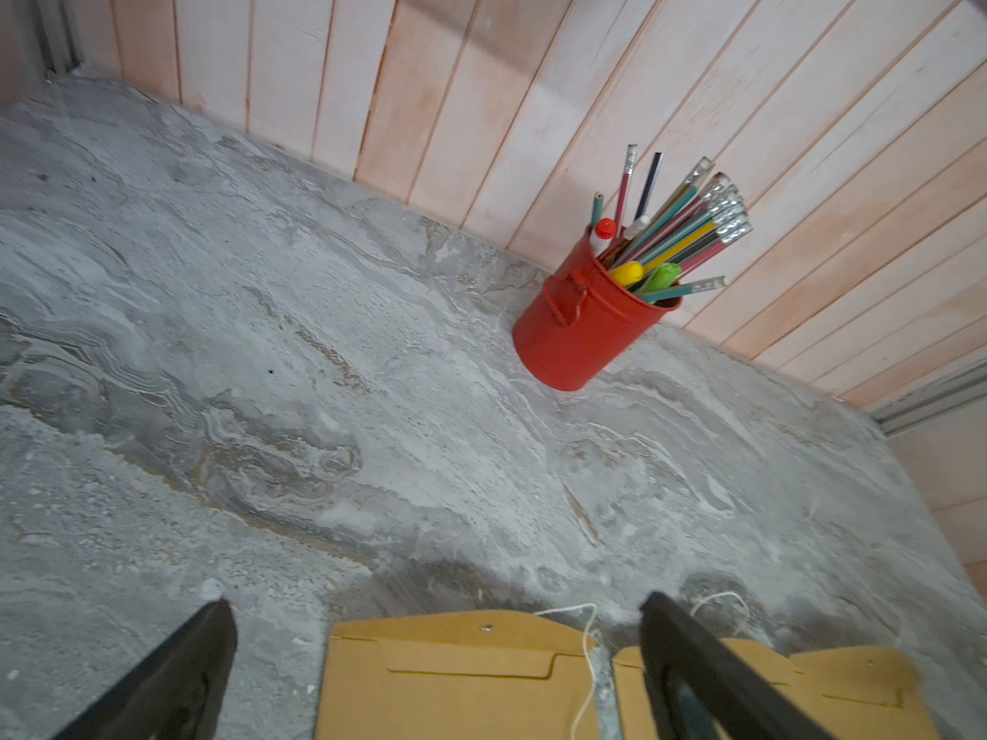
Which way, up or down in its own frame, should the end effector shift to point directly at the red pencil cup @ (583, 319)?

Down.

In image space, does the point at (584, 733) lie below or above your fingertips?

Below.

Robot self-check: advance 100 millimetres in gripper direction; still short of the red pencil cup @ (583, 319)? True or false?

True.

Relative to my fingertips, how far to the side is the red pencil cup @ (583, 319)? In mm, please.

120 millimetres to the right.

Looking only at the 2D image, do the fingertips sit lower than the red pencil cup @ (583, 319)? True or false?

True.

